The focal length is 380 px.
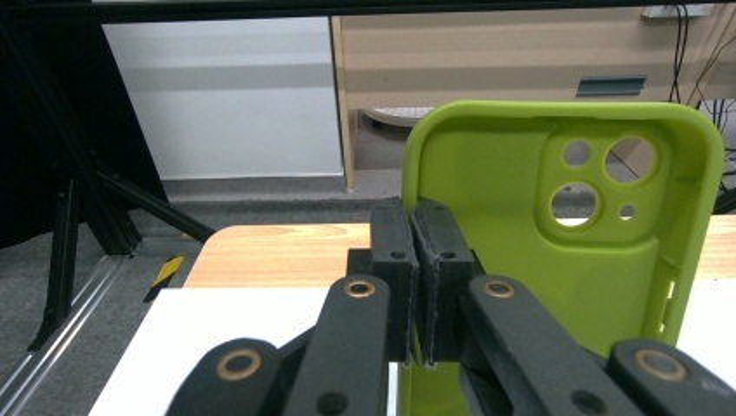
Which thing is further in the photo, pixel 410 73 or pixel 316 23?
pixel 410 73

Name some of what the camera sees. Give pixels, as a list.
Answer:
- case (563, 226)

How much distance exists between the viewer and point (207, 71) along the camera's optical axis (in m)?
1.211

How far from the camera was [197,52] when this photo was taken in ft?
3.853

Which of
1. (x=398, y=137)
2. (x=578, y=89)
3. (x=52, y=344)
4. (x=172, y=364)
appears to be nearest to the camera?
(x=172, y=364)

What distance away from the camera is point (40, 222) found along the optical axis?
113.7cm

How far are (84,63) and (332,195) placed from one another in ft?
2.821

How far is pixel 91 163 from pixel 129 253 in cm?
33.9

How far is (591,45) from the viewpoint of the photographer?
119.2 centimetres

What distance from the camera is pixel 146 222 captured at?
4.522 ft

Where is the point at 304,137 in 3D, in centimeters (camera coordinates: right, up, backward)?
(-22.8, 25.0, -135.7)

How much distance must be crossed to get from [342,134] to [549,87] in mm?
730

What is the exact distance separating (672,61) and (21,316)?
2.155 meters

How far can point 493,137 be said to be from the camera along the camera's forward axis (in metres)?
0.096

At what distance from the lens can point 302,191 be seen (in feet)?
4.924

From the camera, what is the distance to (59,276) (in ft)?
3.399

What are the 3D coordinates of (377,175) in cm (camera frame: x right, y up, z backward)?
(4.1, 13.1, -159.1)

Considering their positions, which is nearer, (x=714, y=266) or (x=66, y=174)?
(x=714, y=266)
